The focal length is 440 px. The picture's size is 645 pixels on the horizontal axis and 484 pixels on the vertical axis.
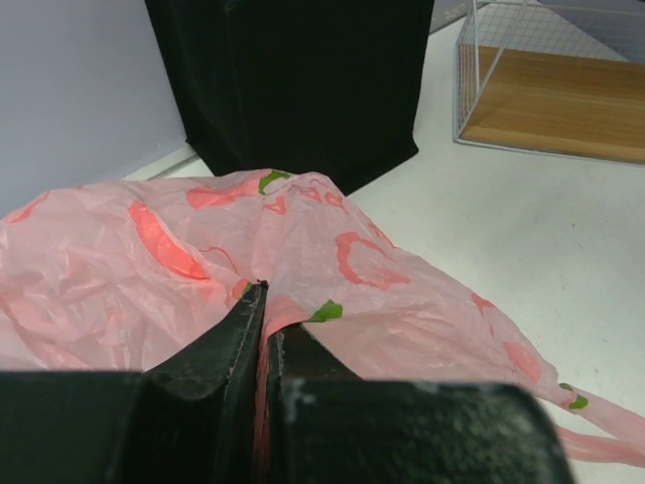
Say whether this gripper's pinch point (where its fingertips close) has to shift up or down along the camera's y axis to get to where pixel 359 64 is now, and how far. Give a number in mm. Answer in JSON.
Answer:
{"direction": "up", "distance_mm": 188}

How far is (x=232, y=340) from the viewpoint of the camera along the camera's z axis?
94mm

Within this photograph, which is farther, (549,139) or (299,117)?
(549,139)

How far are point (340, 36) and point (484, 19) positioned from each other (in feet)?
1.59

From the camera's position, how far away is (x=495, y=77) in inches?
26.31

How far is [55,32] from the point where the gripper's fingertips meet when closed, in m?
0.40

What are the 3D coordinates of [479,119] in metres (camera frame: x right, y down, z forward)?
(0.216, -0.170, 0.627)

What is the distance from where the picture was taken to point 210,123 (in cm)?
46.3

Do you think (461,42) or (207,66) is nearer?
(207,66)

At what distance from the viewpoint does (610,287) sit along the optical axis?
0.54 m

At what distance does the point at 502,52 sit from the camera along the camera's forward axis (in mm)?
695

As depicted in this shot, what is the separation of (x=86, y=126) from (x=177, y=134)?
0.418 ft

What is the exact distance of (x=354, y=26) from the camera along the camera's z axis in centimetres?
38.0

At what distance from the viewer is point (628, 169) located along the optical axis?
61.8 centimetres

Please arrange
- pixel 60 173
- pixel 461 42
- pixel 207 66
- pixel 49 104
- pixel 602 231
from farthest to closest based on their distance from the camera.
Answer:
pixel 461 42 → pixel 602 231 → pixel 60 173 → pixel 49 104 → pixel 207 66

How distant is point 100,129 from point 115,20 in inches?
5.20

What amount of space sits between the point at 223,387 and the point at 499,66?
73.3 centimetres

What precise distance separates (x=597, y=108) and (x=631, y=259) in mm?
231

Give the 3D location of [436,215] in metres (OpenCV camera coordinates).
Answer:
(0.143, -0.033, 0.566)

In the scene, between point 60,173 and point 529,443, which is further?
point 60,173

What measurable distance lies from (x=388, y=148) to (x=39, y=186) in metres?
0.44

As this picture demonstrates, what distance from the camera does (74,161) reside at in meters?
0.50

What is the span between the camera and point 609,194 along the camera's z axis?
1.960 feet

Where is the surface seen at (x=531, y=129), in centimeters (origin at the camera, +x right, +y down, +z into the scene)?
(28.4, -15.4, 62.4)

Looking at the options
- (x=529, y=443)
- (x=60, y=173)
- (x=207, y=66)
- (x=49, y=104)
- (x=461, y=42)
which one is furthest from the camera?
(x=461, y=42)

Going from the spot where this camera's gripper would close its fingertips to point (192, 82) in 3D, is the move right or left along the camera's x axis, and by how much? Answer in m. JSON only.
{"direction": "left", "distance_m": 0.113}

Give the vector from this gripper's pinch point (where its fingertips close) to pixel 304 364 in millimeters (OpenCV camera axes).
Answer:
(15, 4, -66)
